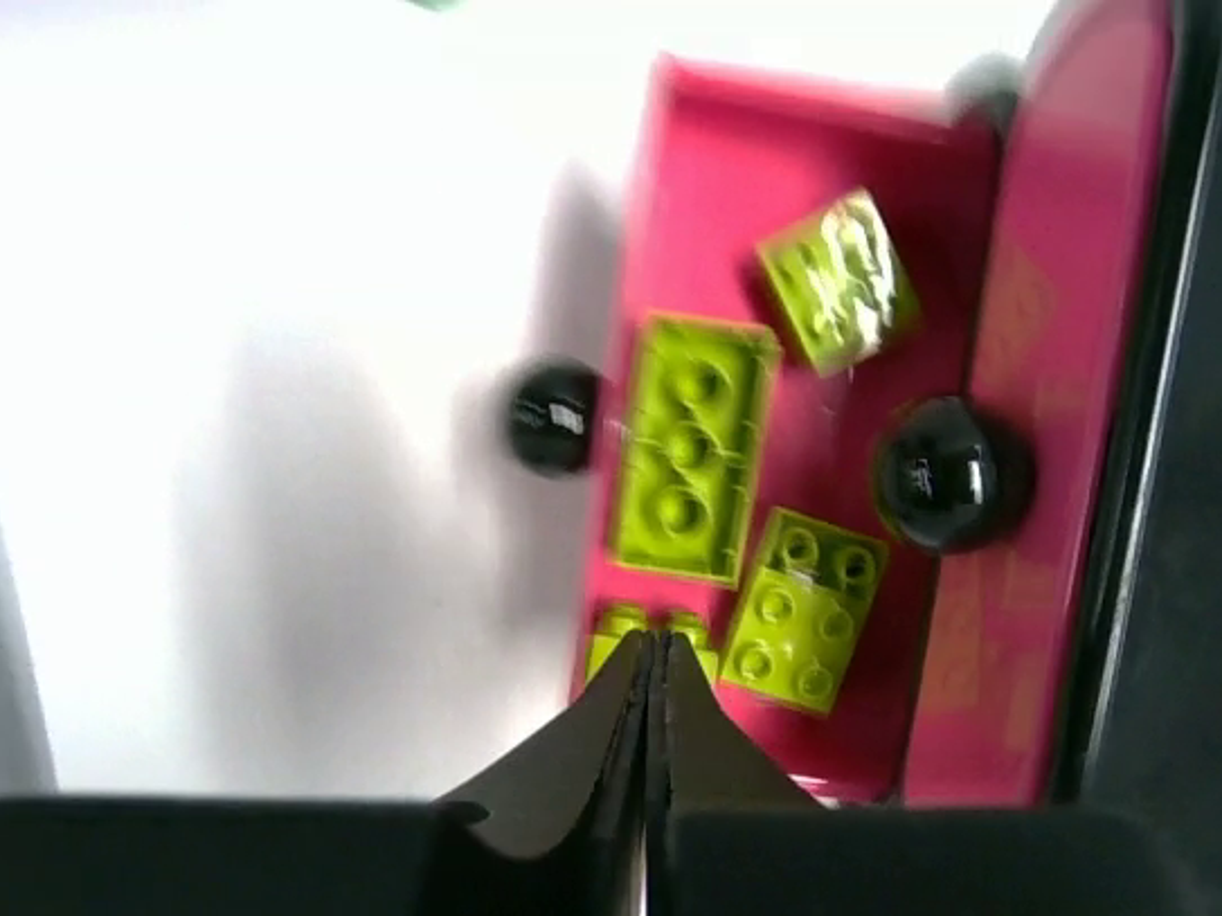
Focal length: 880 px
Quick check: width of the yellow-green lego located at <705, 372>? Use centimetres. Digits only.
3.3

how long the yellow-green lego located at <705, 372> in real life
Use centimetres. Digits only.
6.3

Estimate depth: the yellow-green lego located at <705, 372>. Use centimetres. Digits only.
22.2

